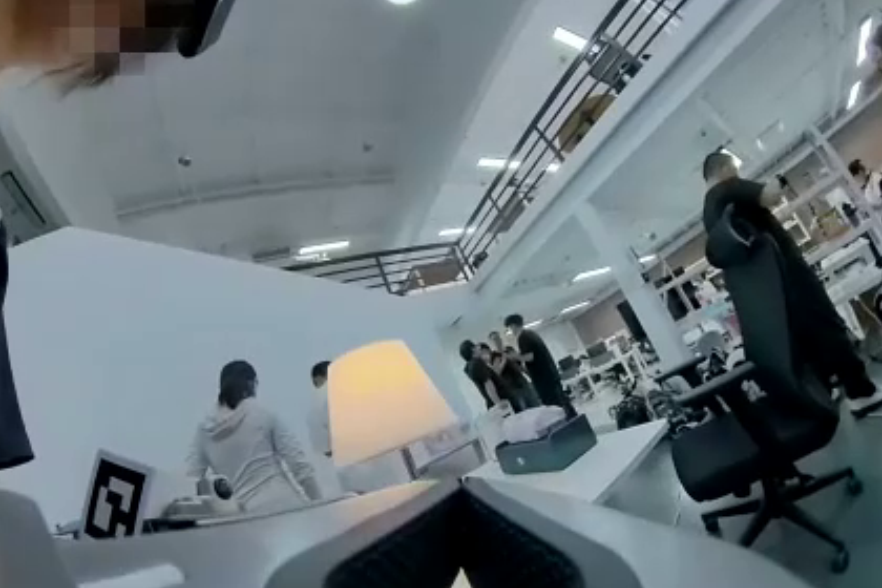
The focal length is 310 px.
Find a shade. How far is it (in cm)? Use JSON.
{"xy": [387, 404], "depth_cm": 42.3}
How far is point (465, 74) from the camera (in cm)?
391.6
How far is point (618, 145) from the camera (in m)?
2.576
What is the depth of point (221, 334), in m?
1.890
